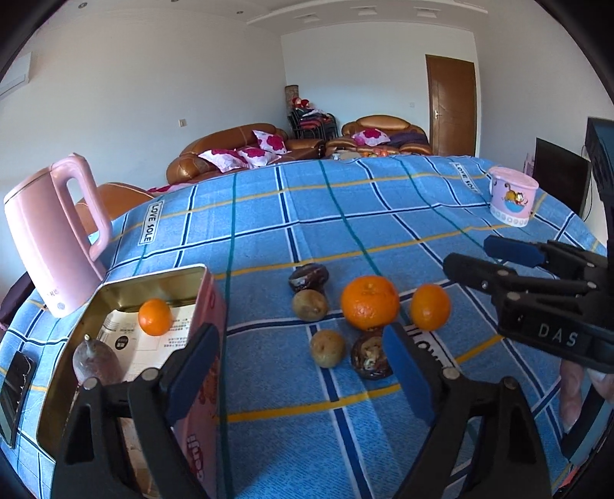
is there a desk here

Yes.

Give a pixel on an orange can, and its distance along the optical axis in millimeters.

Orange can not visible.

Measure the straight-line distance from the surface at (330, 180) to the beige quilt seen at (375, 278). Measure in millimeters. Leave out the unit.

Not in this picture.

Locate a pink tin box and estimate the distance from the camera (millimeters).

(214, 304), 184 millimeters

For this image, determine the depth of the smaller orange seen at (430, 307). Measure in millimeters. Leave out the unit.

155

